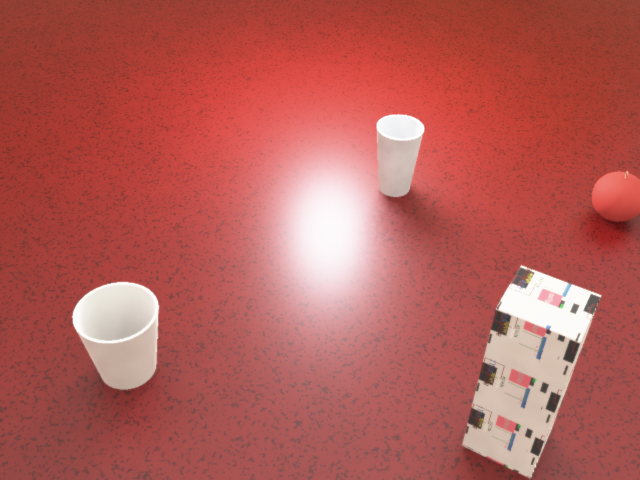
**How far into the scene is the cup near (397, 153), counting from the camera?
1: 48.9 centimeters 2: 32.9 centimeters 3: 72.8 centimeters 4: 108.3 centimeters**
4

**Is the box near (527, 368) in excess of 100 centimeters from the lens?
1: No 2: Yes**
1

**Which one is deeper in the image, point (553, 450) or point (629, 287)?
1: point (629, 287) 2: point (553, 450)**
1

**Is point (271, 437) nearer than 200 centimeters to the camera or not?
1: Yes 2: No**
1

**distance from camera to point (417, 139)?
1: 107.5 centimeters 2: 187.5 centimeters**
1

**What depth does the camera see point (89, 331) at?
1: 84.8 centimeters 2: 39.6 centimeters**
1

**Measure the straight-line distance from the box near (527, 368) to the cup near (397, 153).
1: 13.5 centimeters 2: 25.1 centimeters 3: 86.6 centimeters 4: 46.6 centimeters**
4

